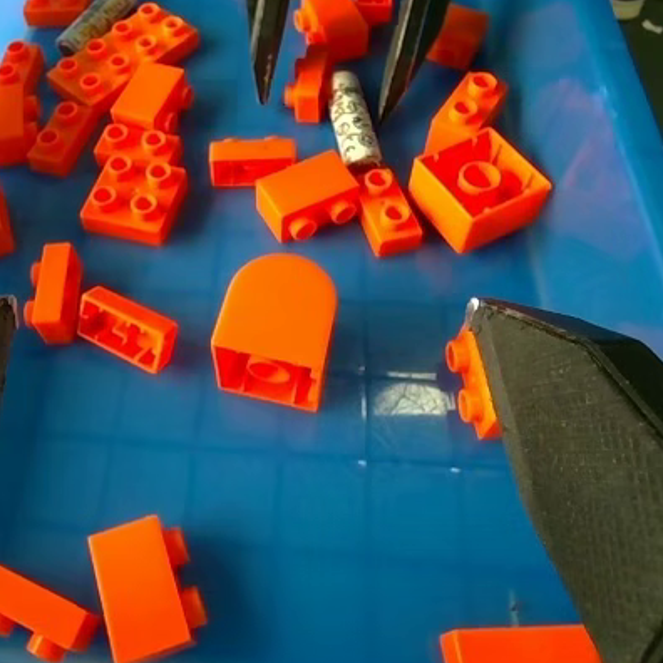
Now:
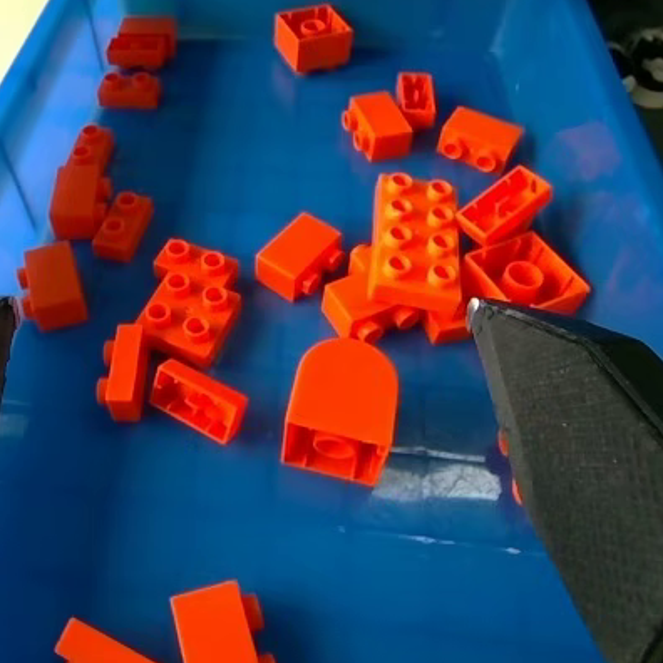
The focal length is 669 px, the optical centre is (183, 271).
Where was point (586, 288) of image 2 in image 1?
[547, 185]
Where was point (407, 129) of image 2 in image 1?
[363, 25]
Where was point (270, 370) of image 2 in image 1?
[206, 293]
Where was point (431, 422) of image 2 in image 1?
[374, 340]
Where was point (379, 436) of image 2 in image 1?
[312, 358]
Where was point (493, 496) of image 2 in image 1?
[437, 413]
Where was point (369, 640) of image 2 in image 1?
[299, 569]
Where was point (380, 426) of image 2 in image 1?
[314, 348]
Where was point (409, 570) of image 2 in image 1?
[345, 495]
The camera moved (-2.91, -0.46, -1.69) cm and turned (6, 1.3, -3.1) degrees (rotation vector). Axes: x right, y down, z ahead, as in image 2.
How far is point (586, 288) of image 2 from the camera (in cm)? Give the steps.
Same point in image 1: (547, 185)
Lens distortion: small
With the camera's turn undone = (547, 185) rotated by (-6, -1.3, 3.1) degrees = (527, 275)
Disparity in x = 527 - 586 = -59 px
Pixels from centre = 527 - 183 = 344 px
Depth = (focal length * move right - pixels from centre * move ahead) / disparity = (669 * (-2.91) - 344 * (-1.69)) / (-59) = (-1946.79 - (-581.36)) / (-59) = -1365.43 / (-59) = 23.1 cm
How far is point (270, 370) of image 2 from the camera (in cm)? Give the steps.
Same point in image 1: (206, 293)
Lens distortion: small
With the camera's turn undone = (206, 293) rotated by (-6, -1.3, 3.1) degrees = (188, 364)
Disparity in x = 188 - 270 = -82 px
Pixels from centre = 188 - 183 = 5 px
Depth = (focal length * move right - pixels from centre * move ahead) / disparity = (669 * (-2.91) - 5 * (-1.69)) / (-82) = (-1946.79 - (-8.45)) / (-82) = -1938.34 / (-82) = 23.6 cm
